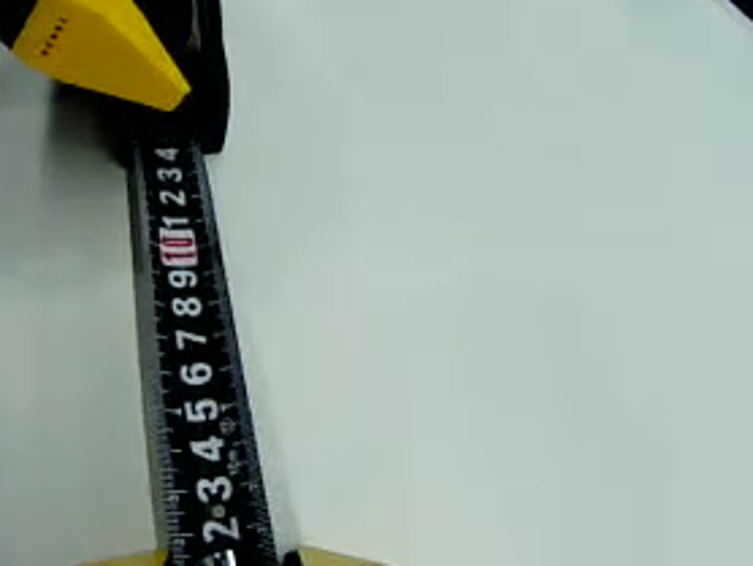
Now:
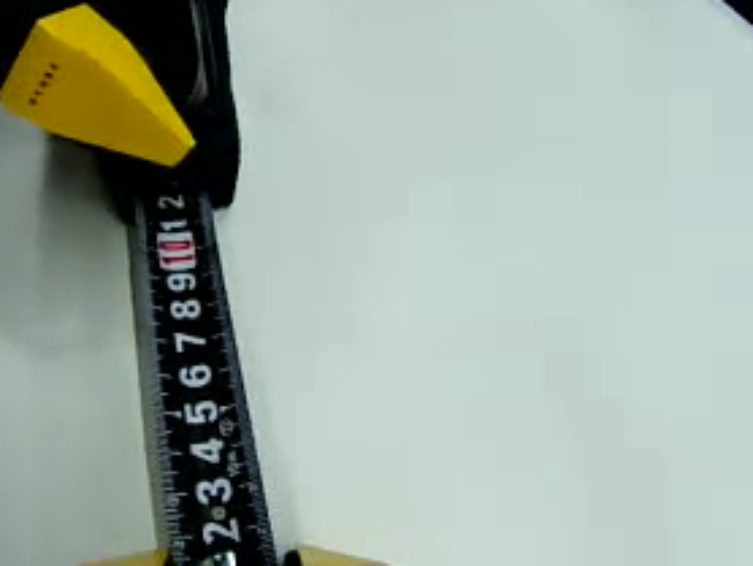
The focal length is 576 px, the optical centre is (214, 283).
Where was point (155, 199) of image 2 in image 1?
[152, 149]
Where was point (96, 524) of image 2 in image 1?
[94, 455]
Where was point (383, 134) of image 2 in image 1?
[373, 98]
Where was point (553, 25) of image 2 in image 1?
[542, 4]
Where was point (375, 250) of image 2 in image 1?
[363, 204]
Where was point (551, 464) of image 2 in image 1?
[532, 407]
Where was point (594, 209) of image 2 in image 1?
[576, 174]
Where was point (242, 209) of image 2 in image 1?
[237, 165]
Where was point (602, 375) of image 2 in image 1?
[582, 326]
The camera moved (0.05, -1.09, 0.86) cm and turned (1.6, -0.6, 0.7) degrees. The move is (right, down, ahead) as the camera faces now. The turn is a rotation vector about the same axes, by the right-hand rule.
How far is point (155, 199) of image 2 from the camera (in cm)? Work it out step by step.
In image 1: (152, 149)
Lens distortion: small
With the camera's turn undone = (152, 149) rotated by (-1.6, 0.6, -0.7) degrees = (157, 167)
Parallax in y = 167 − 199 = -32 px
Pixels from centre = 167 − 283 = -116 px
Depth = (focal length × move down − pixels from centre × move ahead) / parallax = (576 × (-1.09) − (-116) × 0.86) / (-32) = (-627.84 − (-99.76)) / (-32) = -528.08 / (-32) = 16.5 cm
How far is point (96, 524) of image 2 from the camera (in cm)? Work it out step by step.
In image 1: (94, 455)
Lens distortion: too large to triangulate
Depth by eye ≈ 13.3 cm
